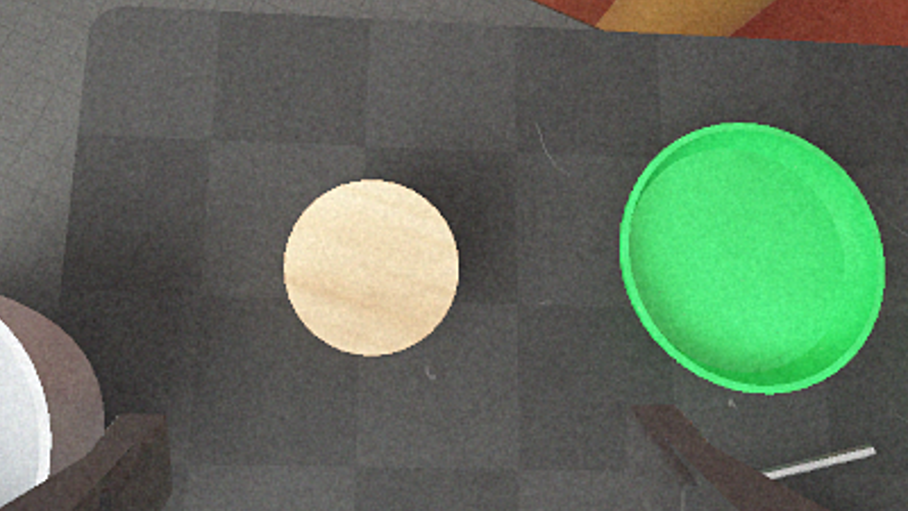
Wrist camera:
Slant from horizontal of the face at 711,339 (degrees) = 0°
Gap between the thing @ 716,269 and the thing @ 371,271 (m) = 0.050 metres
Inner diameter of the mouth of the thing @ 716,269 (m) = 0.074 metres
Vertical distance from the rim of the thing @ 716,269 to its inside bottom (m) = 0.010 metres
